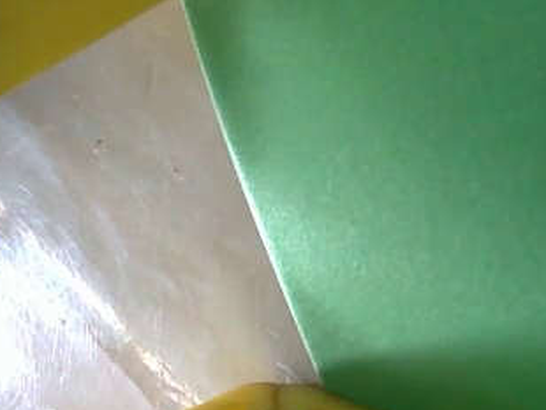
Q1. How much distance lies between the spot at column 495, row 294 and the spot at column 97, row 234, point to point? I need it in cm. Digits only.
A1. 6.6

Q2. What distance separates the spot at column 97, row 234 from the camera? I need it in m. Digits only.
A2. 0.112

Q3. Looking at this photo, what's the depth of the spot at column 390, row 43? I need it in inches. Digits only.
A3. 2.6

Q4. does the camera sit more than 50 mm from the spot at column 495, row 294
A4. yes

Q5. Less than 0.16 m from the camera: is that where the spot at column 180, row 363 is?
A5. yes

